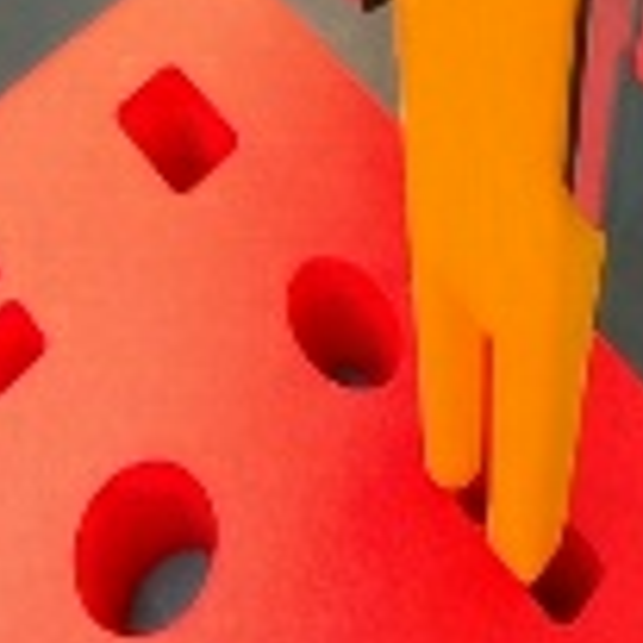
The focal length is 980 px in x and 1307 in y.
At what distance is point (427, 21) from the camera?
145 millimetres

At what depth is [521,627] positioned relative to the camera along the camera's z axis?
0.233m

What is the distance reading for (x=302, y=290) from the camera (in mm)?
282

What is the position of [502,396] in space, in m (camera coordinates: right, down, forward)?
(0.035, 0.011, 0.186)

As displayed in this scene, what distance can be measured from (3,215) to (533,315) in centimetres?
18.2

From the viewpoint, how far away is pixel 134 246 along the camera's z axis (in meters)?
0.284

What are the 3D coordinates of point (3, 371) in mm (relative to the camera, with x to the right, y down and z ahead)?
(-88, 10, 289)

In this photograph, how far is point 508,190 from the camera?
150mm

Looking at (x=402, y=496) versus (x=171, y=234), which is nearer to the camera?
(x=402, y=496)

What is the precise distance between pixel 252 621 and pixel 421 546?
4.3cm

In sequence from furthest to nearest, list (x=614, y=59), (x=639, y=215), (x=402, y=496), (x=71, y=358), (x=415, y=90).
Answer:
(x=639, y=215) > (x=71, y=358) > (x=402, y=496) > (x=415, y=90) > (x=614, y=59)

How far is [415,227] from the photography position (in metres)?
0.181

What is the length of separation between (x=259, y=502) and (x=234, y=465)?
10mm

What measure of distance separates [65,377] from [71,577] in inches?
1.65

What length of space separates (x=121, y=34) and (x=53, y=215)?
0.175ft

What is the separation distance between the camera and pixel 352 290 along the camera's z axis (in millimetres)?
284

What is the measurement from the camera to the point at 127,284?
0.917 ft

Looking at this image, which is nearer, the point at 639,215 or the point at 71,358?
the point at 71,358

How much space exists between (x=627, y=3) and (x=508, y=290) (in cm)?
6.2

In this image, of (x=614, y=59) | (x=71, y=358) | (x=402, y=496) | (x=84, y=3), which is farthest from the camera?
(x=84, y=3)

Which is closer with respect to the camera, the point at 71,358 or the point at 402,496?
the point at 402,496

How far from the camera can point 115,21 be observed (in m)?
0.318

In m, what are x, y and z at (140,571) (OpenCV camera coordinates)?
(-0.050, 0.053, 0.289)
